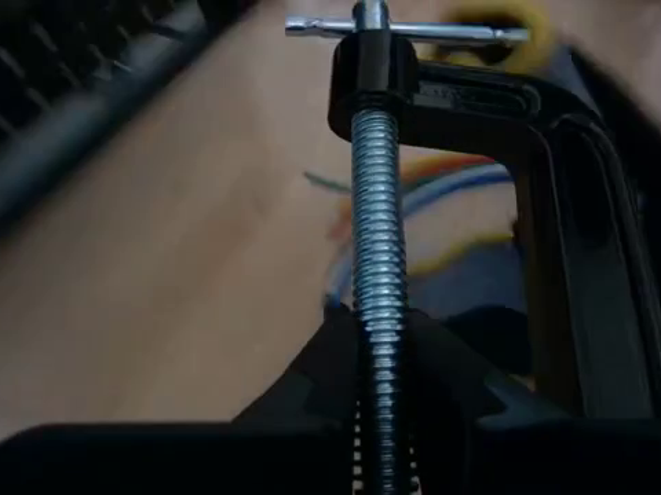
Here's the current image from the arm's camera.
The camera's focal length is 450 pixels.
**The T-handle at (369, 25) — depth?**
126 mm

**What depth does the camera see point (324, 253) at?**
308 mm

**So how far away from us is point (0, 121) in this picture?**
318 mm

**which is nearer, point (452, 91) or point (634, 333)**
point (634, 333)

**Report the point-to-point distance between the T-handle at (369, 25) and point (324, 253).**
195 mm

